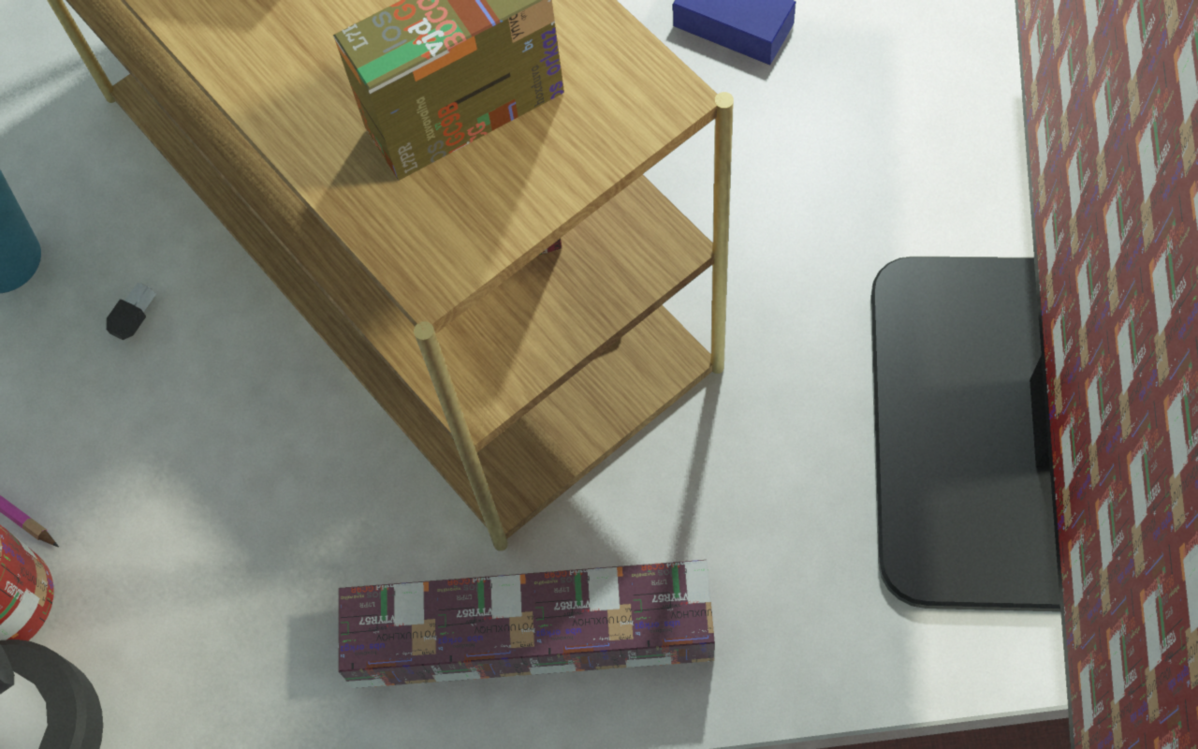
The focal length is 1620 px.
Q1. Say the depth of the plug at pixel column 129, row 312.
A1. 100.5 cm

Q2. camera to the box at pixel column 448, row 72 distance pls
A2. 66.3 cm

Q3. Say whether the monitor at pixel column 1096, row 377 is located less than 100 cm from the camera that shot this.
A3. yes

Q4. camera to point column 291, row 466 longer than camera to point column 11, row 727?
A4. yes

Q5. What's nearer the camera in this picture, point column 1138, row 309 or point column 45, row 609?
A5. point column 1138, row 309

Q6. Quick one: point column 267, row 521 or point column 1076, row 171, which is farther out from the camera?
A6. point column 267, row 521

